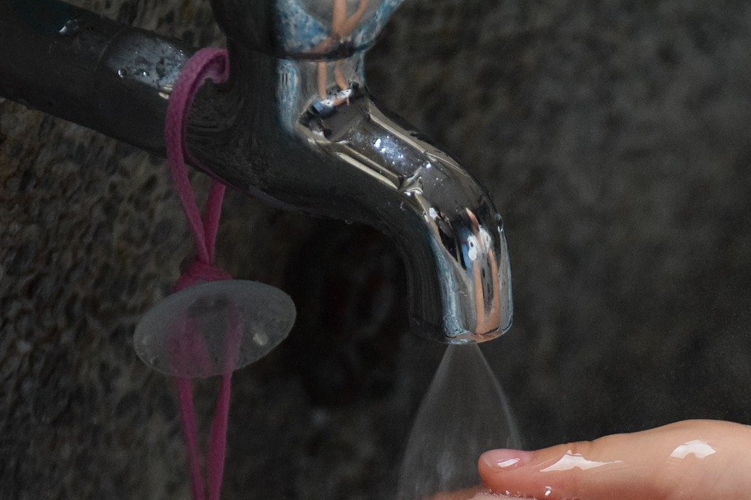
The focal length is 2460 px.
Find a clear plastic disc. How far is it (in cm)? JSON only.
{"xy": [213, 328], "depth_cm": 60.4}
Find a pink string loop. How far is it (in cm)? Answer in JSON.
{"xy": [218, 427], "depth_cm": 63.3}
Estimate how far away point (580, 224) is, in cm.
80.6
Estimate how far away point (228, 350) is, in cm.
60.7
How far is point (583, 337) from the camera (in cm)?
82.3
